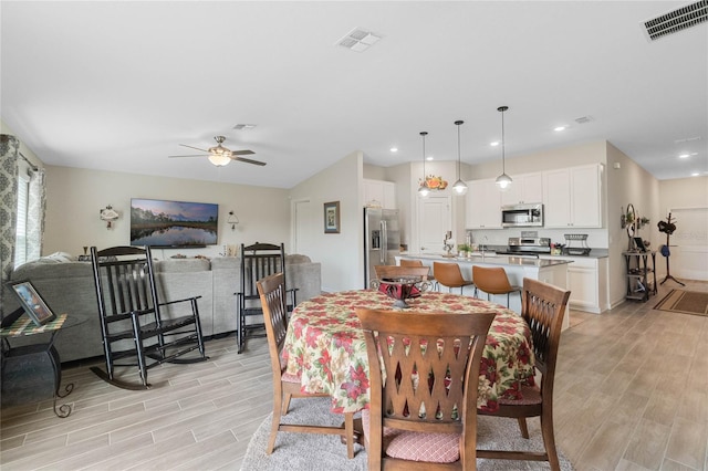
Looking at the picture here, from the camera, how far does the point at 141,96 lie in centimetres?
358

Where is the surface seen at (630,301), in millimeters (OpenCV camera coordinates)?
(4929, 1175, 5898)

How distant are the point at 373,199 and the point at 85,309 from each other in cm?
472

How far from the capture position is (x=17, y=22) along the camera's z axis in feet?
7.68

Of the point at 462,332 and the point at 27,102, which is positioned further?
the point at 27,102

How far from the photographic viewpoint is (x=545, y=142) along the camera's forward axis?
17.7 ft

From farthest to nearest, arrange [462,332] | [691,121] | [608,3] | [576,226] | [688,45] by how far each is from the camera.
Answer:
[576,226] → [691,121] → [688,45] → [608,3] → [462,332]

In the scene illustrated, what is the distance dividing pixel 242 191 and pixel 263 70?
4504 millimetres

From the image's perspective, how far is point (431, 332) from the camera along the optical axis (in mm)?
1146

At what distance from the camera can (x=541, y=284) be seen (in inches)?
70.5

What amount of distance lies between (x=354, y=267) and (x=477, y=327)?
4988 mm

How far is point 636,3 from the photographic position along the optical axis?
7.51 feet

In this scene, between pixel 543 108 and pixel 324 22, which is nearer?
pixel 324 22

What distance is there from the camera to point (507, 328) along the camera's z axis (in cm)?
154

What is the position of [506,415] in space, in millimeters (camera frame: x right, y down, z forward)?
(717, 848, 1558)

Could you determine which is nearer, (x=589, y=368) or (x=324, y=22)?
(x=324, y=22)

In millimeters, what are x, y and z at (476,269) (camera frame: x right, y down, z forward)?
(1384, 382, 3740)

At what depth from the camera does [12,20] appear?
2.31 metres

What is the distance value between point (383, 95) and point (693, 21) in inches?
100

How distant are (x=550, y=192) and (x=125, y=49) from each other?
6155mm

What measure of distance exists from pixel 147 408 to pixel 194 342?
1388mm

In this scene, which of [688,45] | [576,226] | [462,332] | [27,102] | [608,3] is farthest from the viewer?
[576,226]

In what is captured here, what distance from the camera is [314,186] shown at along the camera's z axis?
23.5 ft
